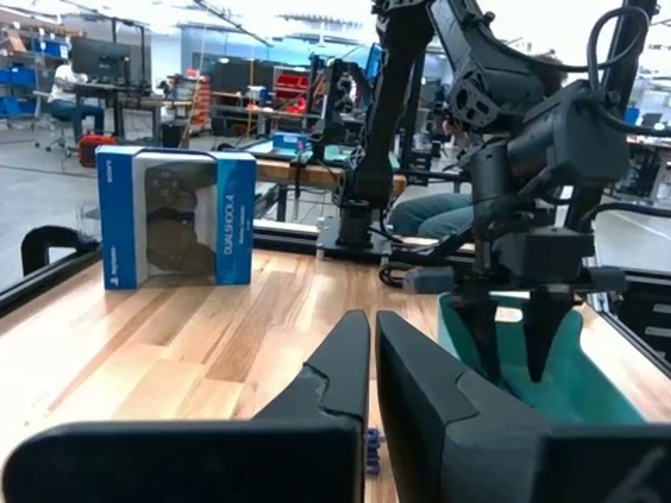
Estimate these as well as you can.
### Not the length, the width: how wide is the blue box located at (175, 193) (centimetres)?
17.5 cm

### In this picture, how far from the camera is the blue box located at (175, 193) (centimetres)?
55.0 cm

